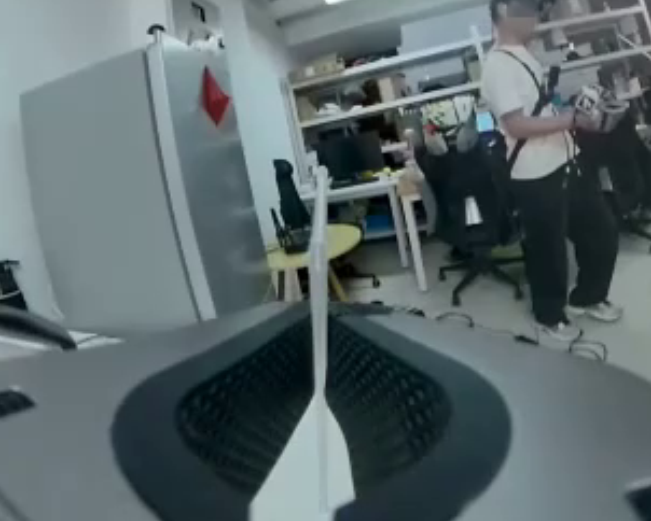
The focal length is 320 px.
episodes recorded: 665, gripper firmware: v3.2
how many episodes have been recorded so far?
665 episodes
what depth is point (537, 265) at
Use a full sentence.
Point (537, 265) lies at roughly 1.46m from the camera.
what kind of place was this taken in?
It looks like an indoor lab or office workroom with shelves and desks.
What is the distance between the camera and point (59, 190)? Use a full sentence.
The picture puts point (59, 190) at a depth of 0.78m.
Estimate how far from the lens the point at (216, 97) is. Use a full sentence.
The point at (216, 97) has a depth from the camera of 0.88m.
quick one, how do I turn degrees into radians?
Multiply the degrees by pi and divide by 180.
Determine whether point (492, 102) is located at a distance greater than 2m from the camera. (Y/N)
N
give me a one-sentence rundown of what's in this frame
A cluttered workroom seen over a grey surface with a dark mesh recess, with a tall grey cabinet or fridge on the left, shelves and desks behind, and a person in a white top and black trousers standing on the right.
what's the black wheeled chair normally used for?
It's for sitting on, usually while working at a desk.
